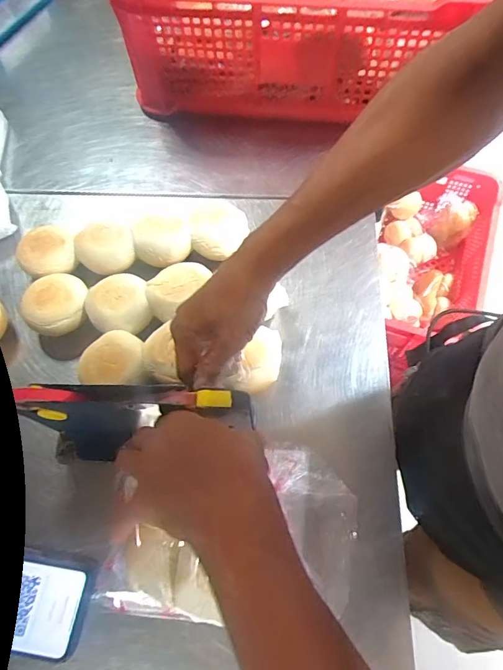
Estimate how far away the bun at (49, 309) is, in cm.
51.5
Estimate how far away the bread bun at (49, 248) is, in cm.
55.0
